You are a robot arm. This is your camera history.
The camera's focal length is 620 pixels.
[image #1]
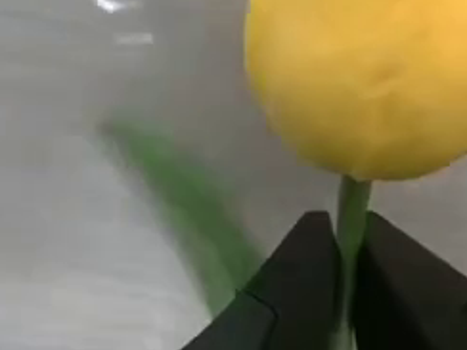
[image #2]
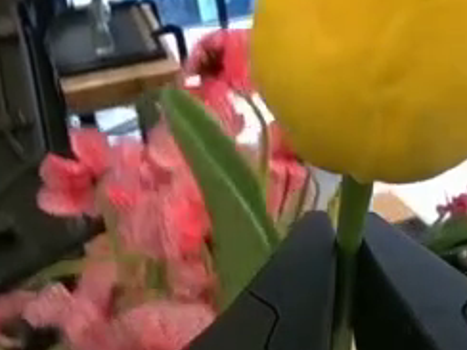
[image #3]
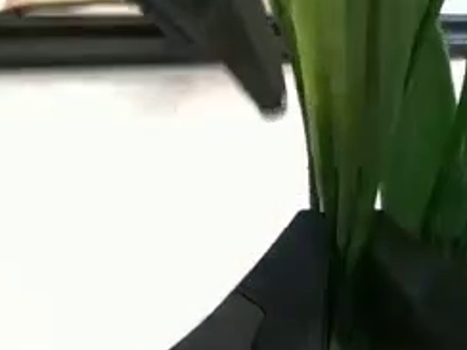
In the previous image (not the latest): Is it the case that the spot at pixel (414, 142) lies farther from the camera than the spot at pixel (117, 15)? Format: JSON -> {"result": false}
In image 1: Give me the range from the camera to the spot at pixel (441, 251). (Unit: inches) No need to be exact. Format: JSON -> {"result_in": 5}
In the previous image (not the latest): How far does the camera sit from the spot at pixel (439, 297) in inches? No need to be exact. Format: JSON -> {"result_in": 3}
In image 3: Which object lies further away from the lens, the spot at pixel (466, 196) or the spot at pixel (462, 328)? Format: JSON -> {"result": "spot at pixel (466, 196)"}
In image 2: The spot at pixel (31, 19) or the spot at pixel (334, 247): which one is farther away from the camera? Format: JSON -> {"result": "spot at pixel (31, 19)"}
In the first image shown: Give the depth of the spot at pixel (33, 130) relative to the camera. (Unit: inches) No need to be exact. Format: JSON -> {"result_in": 5}
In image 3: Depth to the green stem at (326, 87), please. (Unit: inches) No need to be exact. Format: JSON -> {"result_in": 4}
